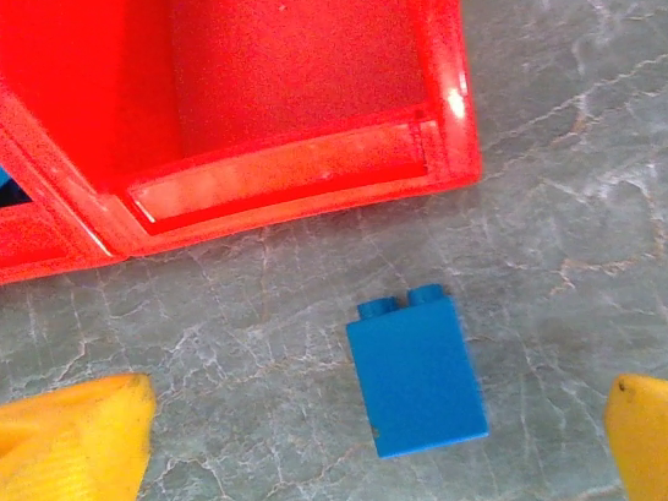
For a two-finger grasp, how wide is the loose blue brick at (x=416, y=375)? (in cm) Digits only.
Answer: 3.2
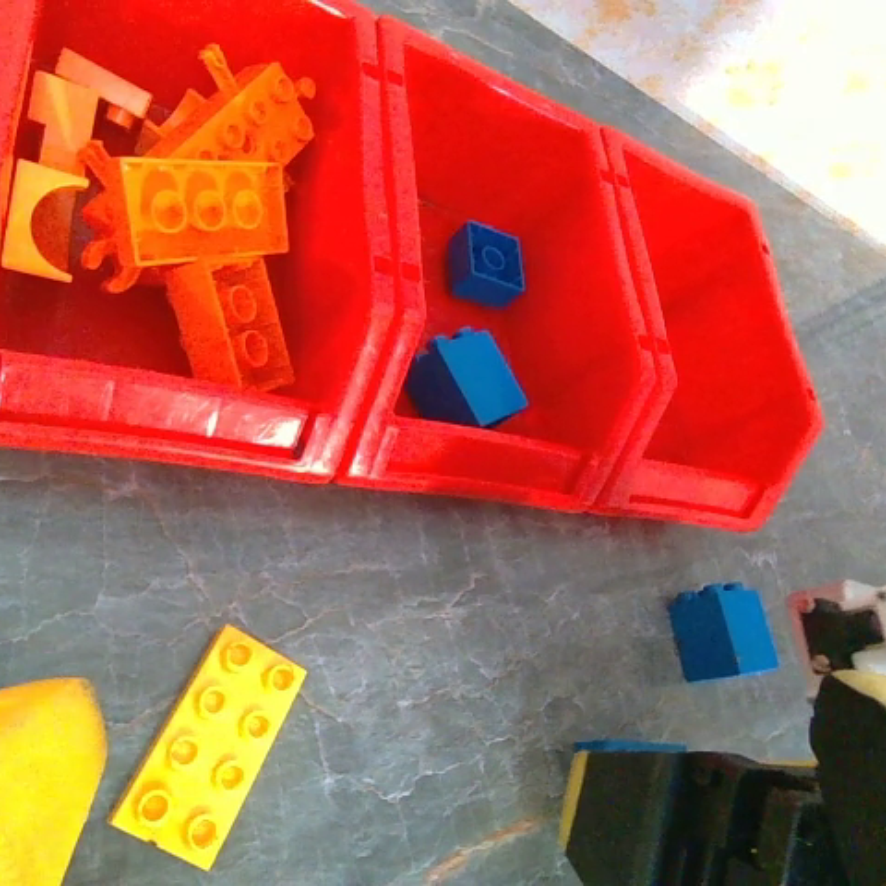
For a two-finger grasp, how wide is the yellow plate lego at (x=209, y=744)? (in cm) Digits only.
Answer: 3.2
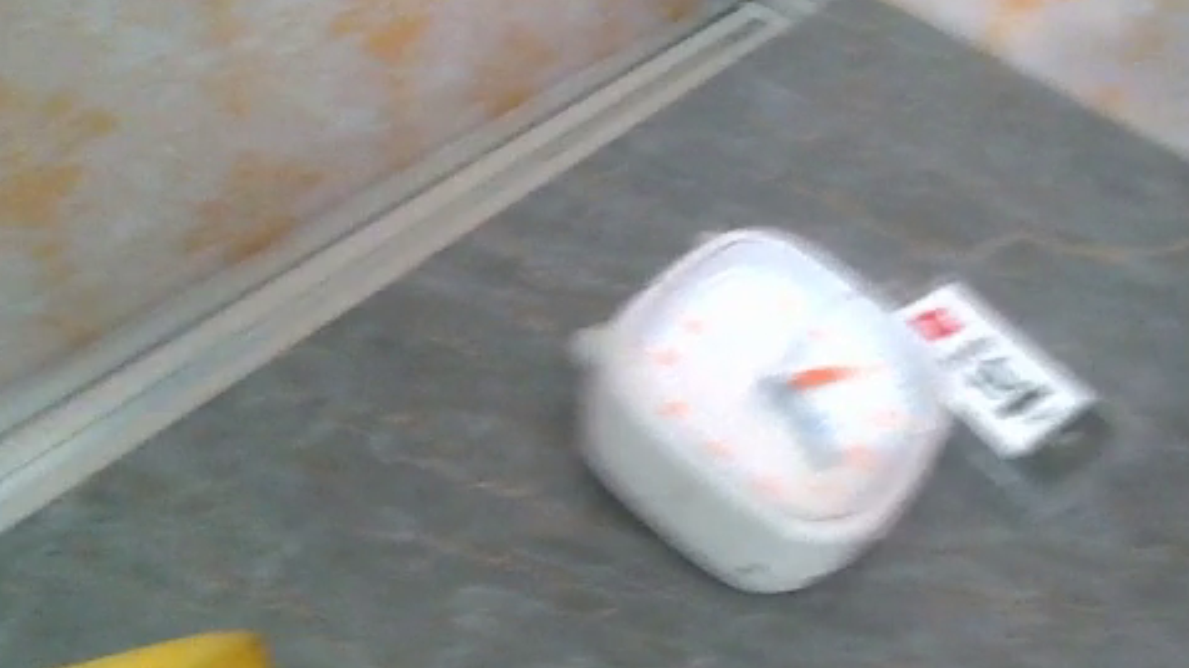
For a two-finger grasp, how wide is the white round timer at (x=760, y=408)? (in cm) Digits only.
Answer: 9.4
